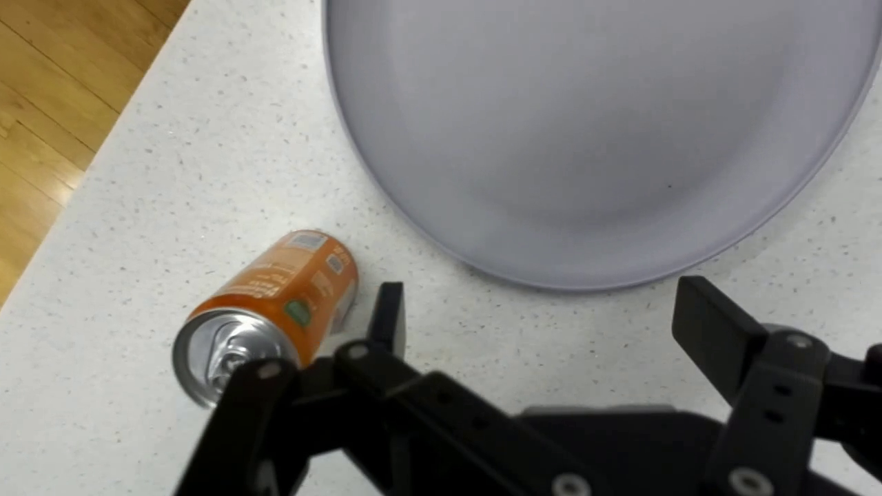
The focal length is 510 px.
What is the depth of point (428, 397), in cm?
9.3
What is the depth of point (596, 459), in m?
0.085
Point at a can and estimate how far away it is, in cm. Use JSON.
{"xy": [289, 282], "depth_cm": 21.8}
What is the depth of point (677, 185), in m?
0.266
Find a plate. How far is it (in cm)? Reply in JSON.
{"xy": [586, 138], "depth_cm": 26.2}
